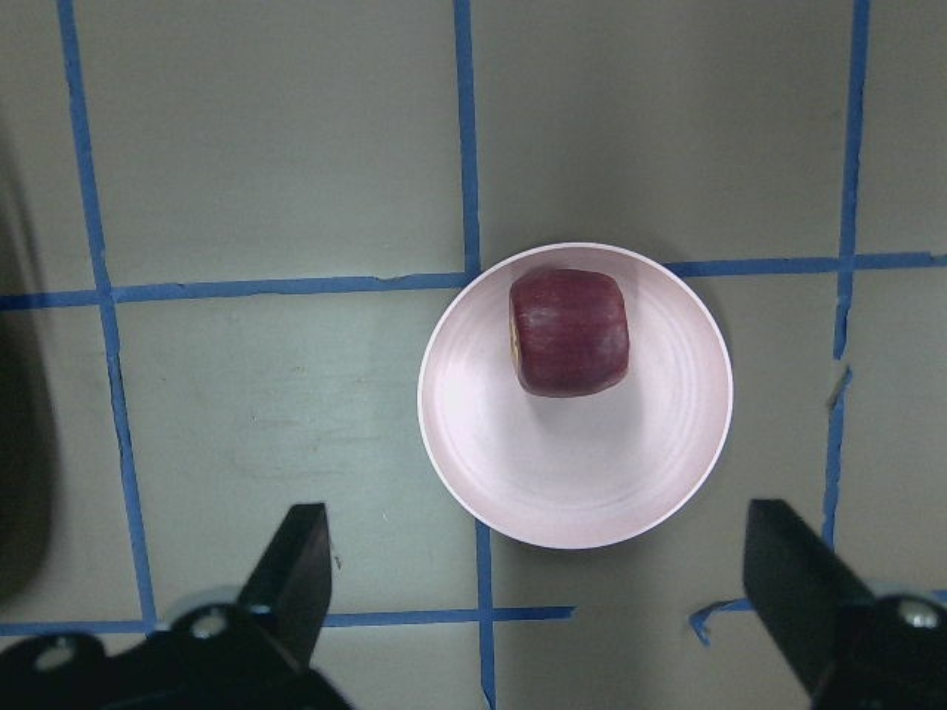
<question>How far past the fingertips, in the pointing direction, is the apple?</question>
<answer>229 mm</answer>
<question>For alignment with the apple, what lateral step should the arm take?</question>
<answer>right by 30 mm</answer>
